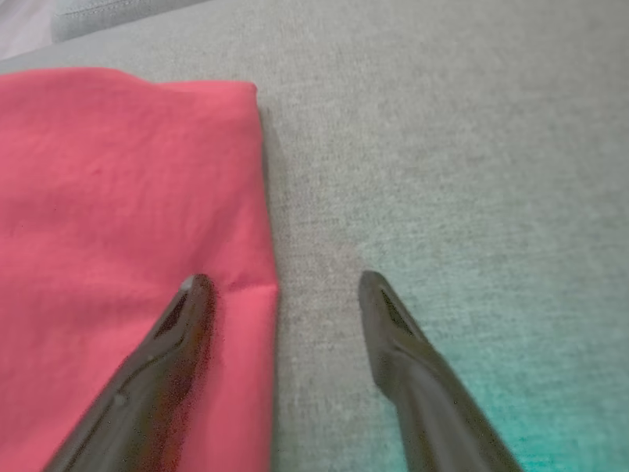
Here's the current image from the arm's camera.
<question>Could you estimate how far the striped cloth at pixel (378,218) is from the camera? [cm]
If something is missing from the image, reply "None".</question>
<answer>None</answer>
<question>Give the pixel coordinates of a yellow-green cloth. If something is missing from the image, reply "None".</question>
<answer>None</answer>
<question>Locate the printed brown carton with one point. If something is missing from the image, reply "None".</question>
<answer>None</answer>
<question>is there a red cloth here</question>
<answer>yep</answer>
